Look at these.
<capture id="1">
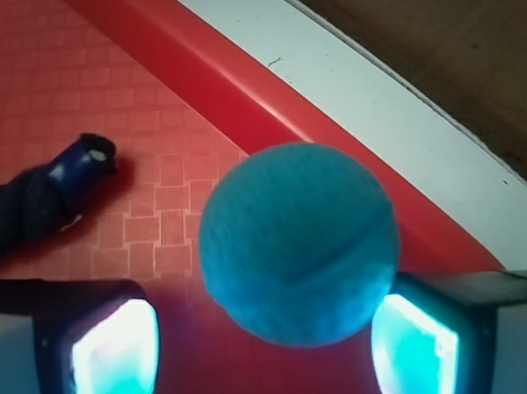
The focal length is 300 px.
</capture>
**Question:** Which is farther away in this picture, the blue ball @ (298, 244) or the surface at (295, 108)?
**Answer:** It's the surface at (295, 108).

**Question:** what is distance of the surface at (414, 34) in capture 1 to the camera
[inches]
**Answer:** Close to 3.9 inches.

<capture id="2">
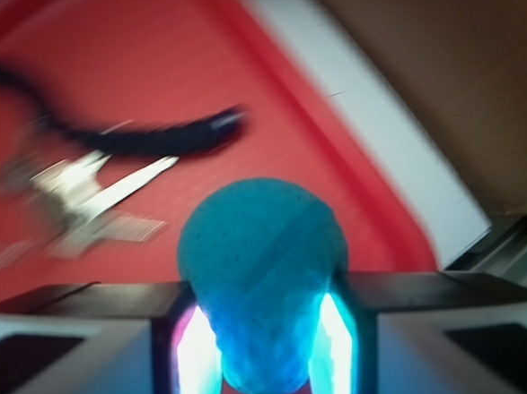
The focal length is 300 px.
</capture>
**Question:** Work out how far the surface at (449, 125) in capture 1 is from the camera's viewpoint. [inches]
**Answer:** Somewhere near 4.1 inches.

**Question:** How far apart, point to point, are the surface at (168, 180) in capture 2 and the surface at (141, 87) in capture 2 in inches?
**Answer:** Approximately 2.2 inches.

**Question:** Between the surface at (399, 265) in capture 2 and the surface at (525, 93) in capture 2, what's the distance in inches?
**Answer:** Close to 3.8 inches.

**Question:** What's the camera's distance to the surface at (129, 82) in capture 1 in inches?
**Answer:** That's 3.6 inches.

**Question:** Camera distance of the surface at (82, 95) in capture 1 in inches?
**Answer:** 3.5 inches, roughly.

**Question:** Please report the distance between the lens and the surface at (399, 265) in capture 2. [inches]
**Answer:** 5.9 inches or so.

